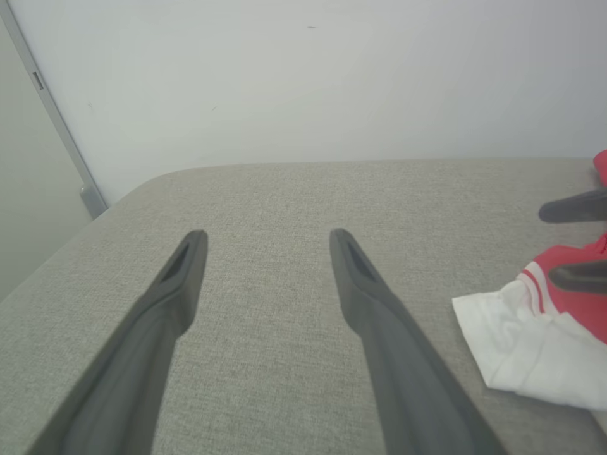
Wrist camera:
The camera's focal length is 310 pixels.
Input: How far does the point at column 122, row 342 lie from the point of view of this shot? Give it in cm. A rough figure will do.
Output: 6
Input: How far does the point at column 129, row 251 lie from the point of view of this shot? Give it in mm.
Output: 313
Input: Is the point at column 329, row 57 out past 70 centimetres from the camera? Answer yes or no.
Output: no
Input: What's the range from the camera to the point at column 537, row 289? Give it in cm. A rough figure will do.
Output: 19
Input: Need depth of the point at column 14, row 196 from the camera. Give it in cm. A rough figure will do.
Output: 62
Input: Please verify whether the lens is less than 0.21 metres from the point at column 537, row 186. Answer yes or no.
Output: no
